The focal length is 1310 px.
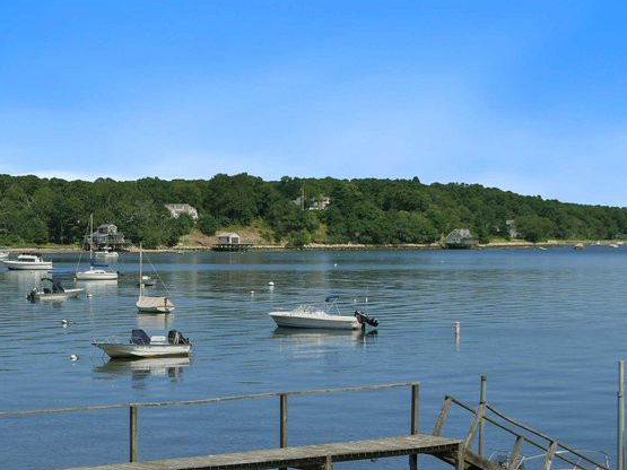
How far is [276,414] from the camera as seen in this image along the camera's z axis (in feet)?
183

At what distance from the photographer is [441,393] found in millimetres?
65018

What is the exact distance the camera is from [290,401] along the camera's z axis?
59.6 meters

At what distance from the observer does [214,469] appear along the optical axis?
2645cm

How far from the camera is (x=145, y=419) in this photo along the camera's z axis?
5454cm

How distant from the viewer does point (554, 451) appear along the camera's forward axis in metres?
33.5
